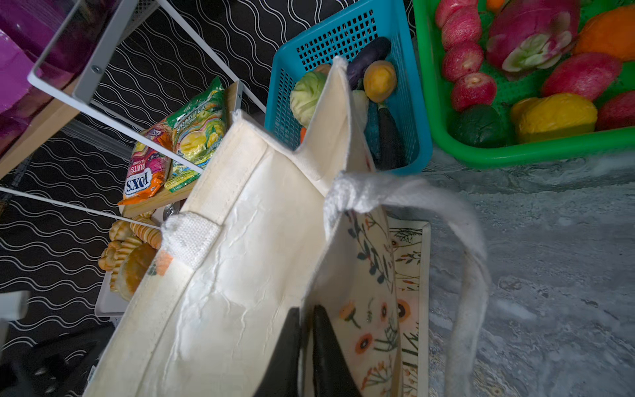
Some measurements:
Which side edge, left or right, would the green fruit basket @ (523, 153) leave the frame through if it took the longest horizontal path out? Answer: left
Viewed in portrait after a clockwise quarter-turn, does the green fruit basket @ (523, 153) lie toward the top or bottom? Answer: bottom
